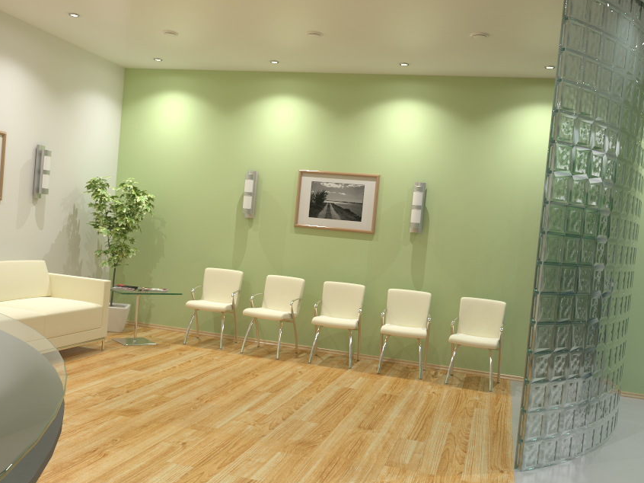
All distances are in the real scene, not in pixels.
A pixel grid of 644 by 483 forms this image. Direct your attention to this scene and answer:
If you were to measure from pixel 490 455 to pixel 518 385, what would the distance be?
267 cm

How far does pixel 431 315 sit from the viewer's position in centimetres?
781

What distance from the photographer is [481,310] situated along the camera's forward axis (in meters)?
7.44

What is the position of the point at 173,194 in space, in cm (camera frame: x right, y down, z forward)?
(-191, -60, 866)

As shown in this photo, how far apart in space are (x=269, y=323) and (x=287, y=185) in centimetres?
171

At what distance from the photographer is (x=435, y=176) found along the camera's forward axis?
7.80 m

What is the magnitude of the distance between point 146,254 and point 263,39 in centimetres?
336

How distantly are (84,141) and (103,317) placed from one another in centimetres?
239

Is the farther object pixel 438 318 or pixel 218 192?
pixel 218 192

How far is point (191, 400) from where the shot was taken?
547 cm

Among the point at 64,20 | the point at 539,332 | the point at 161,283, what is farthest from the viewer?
the point at 161,283

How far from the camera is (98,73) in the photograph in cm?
831

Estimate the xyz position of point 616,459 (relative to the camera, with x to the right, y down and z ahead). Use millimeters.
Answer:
(2160, 1603, 4980)

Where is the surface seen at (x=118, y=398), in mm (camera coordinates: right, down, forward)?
(-1620, 1250, 5303)

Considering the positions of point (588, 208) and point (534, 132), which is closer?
point (588, 208)

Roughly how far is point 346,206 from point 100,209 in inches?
116

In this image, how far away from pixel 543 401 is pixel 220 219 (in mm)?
4984

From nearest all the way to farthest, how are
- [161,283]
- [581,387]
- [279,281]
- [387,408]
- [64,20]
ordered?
[581,387] → [387,408] → [64,20] → [279,281] → [161,283]

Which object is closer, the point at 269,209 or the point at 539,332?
the point at 539,332

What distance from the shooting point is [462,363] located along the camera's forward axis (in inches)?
304

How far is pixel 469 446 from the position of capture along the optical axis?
16.3 feet

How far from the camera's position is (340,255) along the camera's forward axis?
809 cm

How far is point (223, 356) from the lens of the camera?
736 centimetres
